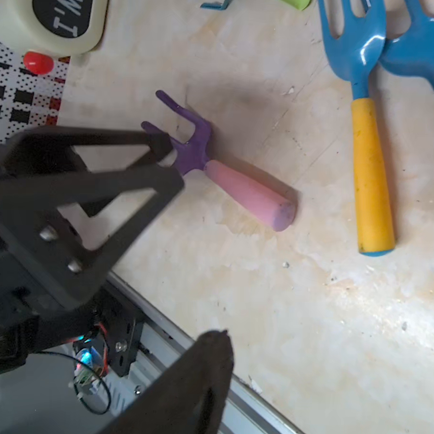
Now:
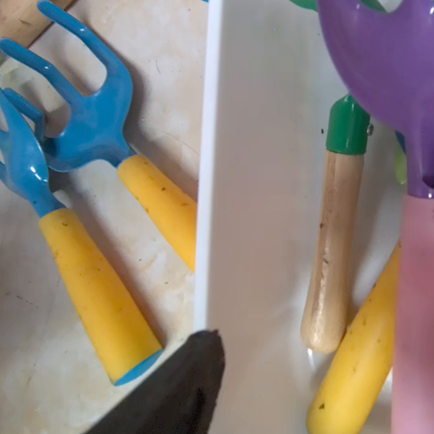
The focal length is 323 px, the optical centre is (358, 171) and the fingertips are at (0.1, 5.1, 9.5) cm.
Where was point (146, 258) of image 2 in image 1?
[410, 172]
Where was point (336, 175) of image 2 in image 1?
out of view
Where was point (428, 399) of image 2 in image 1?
out of view
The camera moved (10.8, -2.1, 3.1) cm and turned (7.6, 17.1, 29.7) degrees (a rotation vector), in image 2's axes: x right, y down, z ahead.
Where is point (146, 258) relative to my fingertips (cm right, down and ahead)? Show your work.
Match in image 1: (410, 172)
Lens distortion: small
With the camera's turn undone = (410, 172) rotated by (-7.6, -17.1, -29.7) degrees = (322, 212)
Shift in x = 322 - 146 = 176 px
Pixels from centre = 322 - 358 = -36 px
Depth = (focal length * move right - pixels from centre * move ahead) / shift = (323 * 10.8 - (-36) * 3.1) / 176 = (3488.4 - (-111.6)) / 176 = 3600 / 176 = 20.5 cm
Right of the camera: about -13.5 cm
Down from the camera: about 5.2 cm
Offset = (right, down, depth) - fingertips = (-13.5, 5.2, 20.5) - (0.1, 5.1, 9.5) = (-13.6, 0.1, 11.0) cm
Would the fingertips close on that exact spot? no
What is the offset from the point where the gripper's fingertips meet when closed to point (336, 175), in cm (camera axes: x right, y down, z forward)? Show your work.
Match in image 1: out of view, so can't triangulate
Depth: about 14.4 cm
Right of the camera = (x - centre x) * depth / focal length = (336 - 358) * 14.4 / 323 = -1.0 cm
Down from the camera = (y - centre y) * depth / focal length = (175 - 171) * 14.4 / 323 = 0.2 cm
Offset = (right, down, depth) - fingertips = (-1.0, 0.2, 14.4) - (0.1, 5.1, 9.5) = (-1.1, -4.9, 4.9) cm
Would the fingertips close on that exact spot? no
